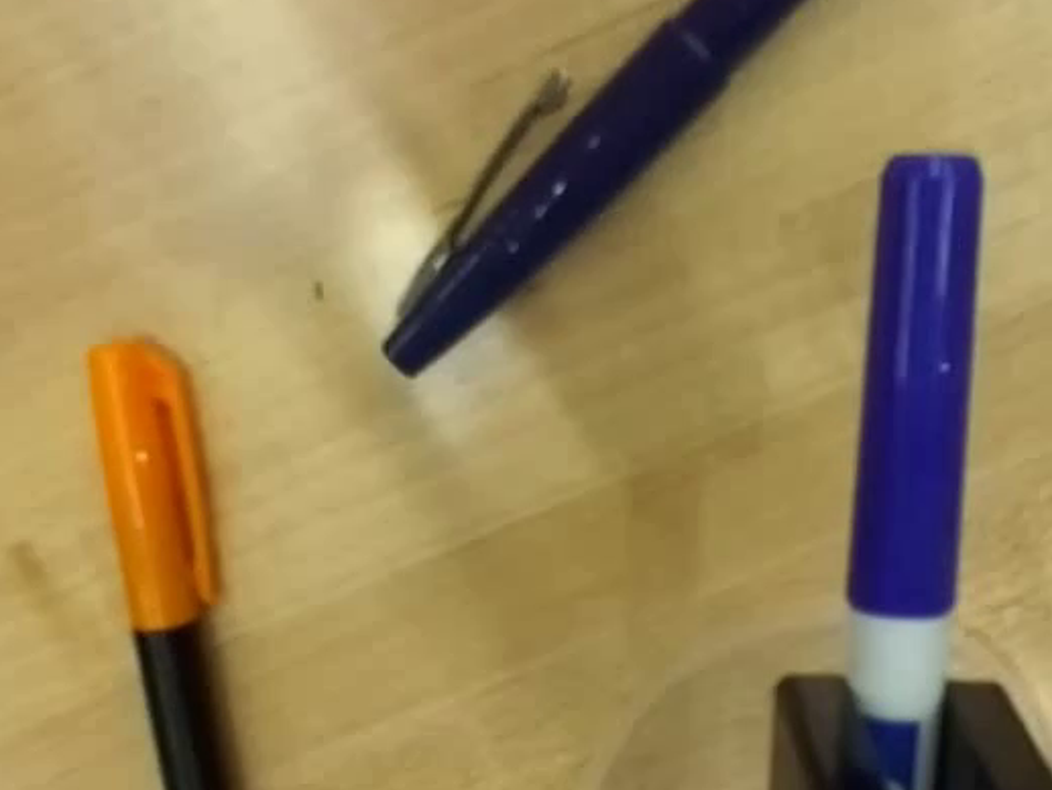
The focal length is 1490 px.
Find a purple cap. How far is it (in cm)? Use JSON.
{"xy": [908, 501], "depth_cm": 15.7}
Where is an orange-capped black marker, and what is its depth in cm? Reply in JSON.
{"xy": [139, 383], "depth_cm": 21.0}
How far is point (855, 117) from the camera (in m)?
0.208
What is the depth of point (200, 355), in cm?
21.6
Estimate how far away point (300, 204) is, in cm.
21.0
